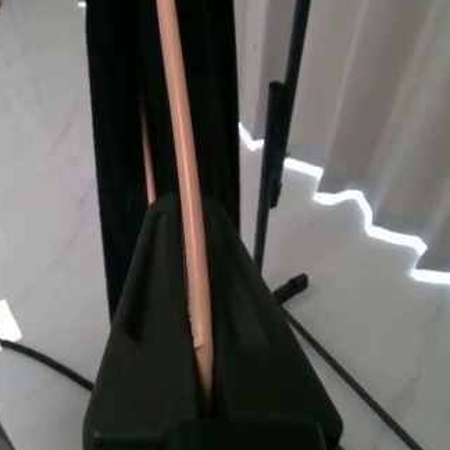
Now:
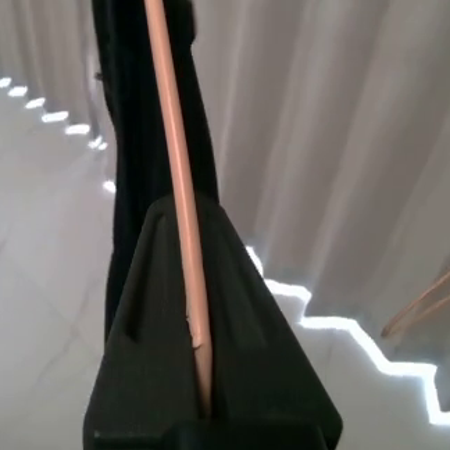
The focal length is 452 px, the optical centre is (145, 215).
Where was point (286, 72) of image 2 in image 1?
out of view
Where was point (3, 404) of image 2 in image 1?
[95, 332]
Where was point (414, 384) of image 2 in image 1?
out of view
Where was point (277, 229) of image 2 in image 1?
[390, 176]
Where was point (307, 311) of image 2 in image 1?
[420, 264]
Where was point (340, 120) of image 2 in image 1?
out of view
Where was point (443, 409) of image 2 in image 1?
out of view
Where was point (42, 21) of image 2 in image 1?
out of view
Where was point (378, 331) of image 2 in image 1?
out of view
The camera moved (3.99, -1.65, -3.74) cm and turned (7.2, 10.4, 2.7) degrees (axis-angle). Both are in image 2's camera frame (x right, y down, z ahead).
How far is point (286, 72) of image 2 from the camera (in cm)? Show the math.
Same point in image 1: out of view, so can't triangulate
Depth by eye ≈ 120.3 cm
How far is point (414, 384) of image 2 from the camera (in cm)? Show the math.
Same point in image 1: out of view, so can't triangulate
Depth by eye ≈ 123.1 cm
